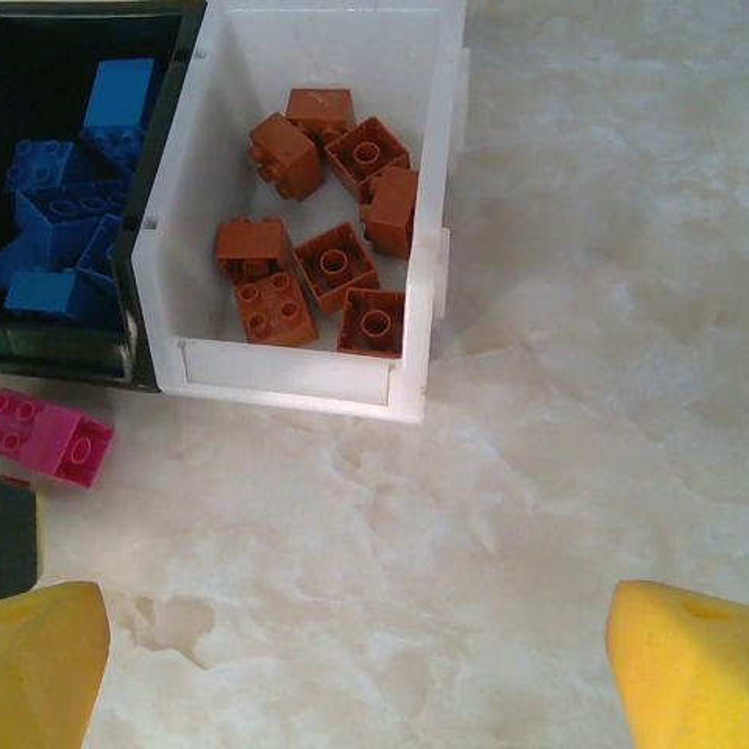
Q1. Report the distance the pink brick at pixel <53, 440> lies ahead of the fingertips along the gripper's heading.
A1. Around 17.0 centimetres to go.

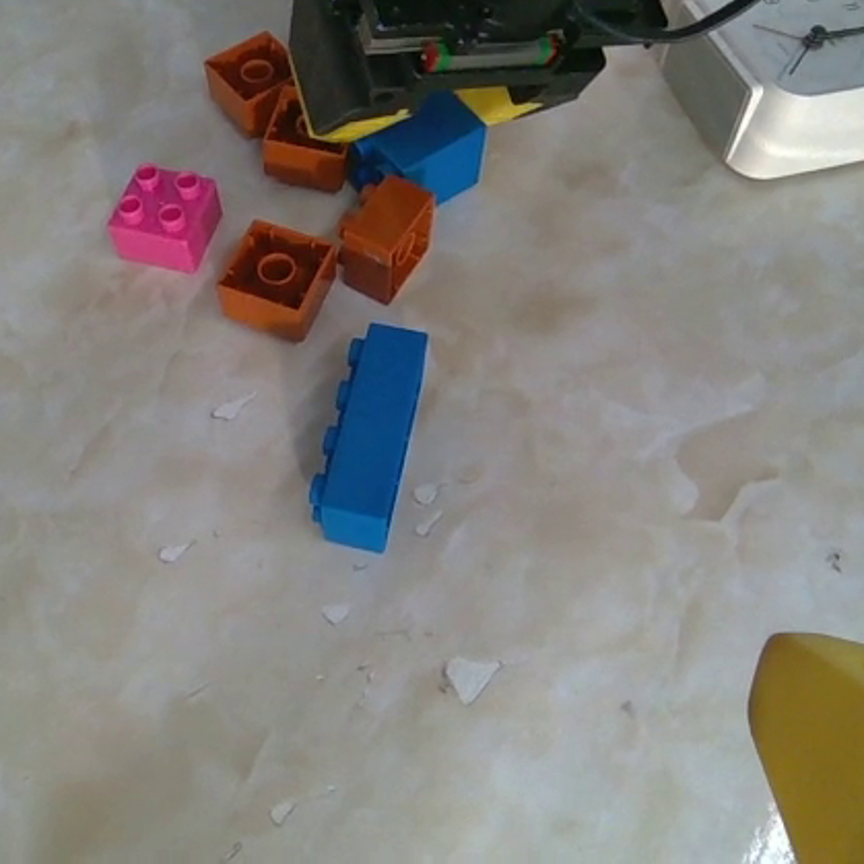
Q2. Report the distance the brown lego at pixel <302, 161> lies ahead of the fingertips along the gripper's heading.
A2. Around 24.7 centimetres to go.

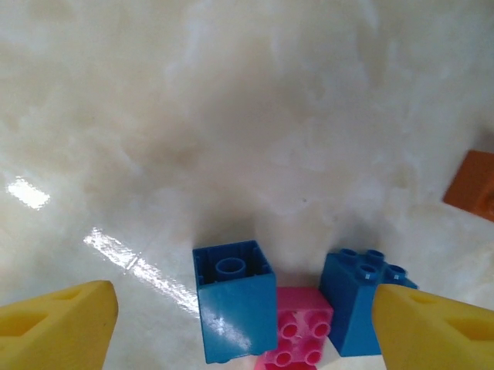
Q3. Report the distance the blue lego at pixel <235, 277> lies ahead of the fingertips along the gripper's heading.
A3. Around 2.6 centimetres to go.

